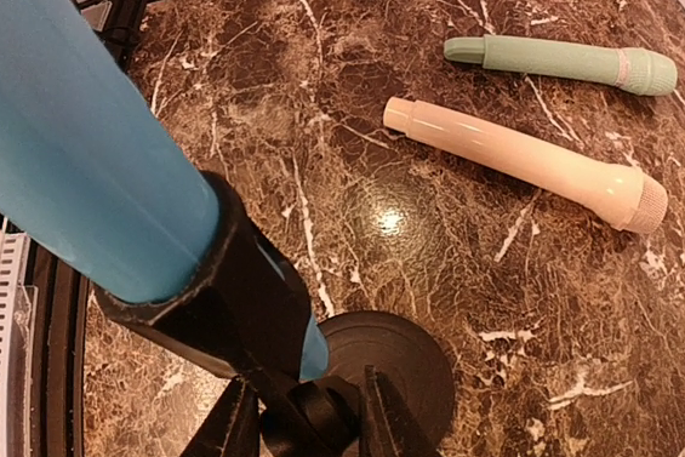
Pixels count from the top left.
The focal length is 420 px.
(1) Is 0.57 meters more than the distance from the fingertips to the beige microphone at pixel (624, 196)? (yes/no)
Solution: Yes.
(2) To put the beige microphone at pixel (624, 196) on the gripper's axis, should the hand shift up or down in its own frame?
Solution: Down.
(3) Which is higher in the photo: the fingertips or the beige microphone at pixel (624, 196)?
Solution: The beige microphone at pixel (624, 196).
